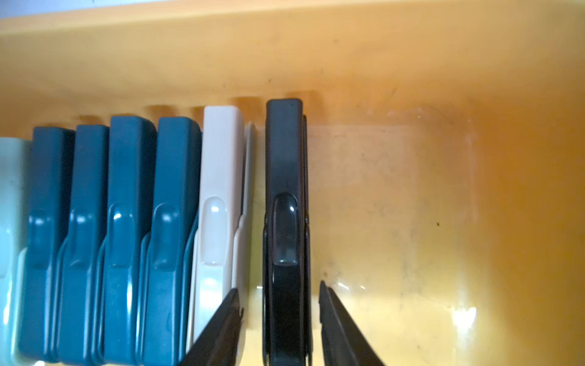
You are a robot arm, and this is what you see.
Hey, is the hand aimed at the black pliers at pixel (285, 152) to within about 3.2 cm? no
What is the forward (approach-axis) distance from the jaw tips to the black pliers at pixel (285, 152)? Estimated 0.043 m.
